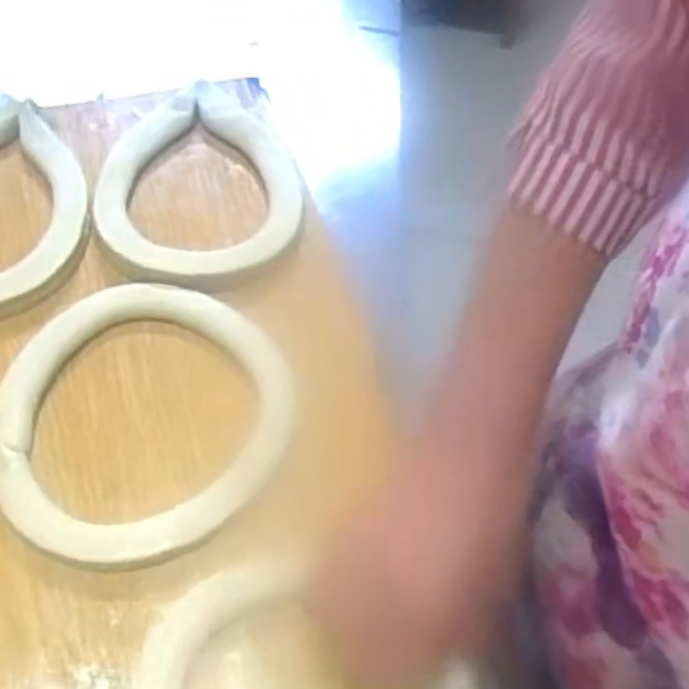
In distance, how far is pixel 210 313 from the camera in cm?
54.3

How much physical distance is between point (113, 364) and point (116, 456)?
0.060m

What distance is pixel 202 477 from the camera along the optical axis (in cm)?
48.8

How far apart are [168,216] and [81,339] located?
4.97 inches

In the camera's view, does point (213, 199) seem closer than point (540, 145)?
No

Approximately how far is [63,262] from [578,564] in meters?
0.361

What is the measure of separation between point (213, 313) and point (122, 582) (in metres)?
0.171

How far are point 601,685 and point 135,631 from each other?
22.1 cm

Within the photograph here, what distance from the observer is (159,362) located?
0.528 m

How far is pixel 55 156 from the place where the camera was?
22.84 inches

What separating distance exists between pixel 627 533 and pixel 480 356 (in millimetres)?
182

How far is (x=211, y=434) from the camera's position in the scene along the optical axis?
503mm

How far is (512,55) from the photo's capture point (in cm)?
226.6

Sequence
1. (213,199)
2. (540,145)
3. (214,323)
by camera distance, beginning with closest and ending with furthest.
1. (540,145)
2. (214,323)
3. (213,199)

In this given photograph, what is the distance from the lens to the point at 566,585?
1.260ft

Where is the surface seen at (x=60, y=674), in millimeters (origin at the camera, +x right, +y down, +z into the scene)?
(-137, 158, 430)

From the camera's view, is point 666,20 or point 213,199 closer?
point 666,20

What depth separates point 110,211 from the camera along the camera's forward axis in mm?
565

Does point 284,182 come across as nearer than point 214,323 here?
No

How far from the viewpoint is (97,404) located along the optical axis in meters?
0.513

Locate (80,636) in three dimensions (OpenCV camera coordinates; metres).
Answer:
(-0.131, 0.143, 0.438)

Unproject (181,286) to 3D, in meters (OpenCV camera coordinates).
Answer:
(-0.104, -0.037, 0.546)

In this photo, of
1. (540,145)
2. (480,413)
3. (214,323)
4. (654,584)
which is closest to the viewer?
(654,584)
